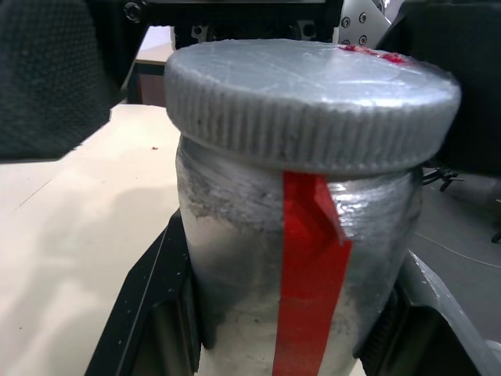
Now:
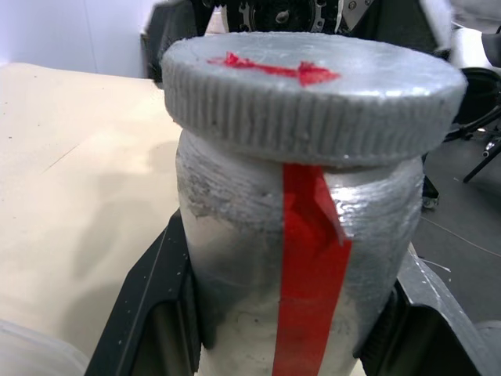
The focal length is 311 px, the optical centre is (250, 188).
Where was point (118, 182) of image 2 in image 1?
[93, 218]
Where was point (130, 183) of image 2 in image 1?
[105, 218]
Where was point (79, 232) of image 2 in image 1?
[51, 274]
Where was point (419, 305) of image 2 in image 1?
on the gripper
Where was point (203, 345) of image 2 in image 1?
on the gripper
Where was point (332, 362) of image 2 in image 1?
on the gripper
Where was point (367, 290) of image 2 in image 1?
on the gripper
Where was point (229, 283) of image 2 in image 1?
on the gripper
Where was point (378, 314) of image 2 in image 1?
on the gripper
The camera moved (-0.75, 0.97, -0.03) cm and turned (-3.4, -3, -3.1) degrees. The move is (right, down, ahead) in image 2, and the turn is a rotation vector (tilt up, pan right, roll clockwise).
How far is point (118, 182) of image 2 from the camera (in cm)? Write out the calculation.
Same point in image 1: (93, 218)
Lens distortion: small
Without the rotation = (93, 218) rotated by (3.4, 3, 3.1) degrees = (113, 191)
Disparity in y = 191 − 182 = 9 px, too small to triangulate
Depth by eye ≈ 33.6 cm
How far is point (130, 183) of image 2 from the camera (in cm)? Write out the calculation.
Same point in image 1: (105, 218)
Lens distortion: small
Without the rotation = (105, 218) rotated by (3.4, 3, 3.1) degrees = (124, 192)
Disparity in y = 192 − 183 = 9 px, too small to triangulate
Depth by eye ≈ 33.6 cm
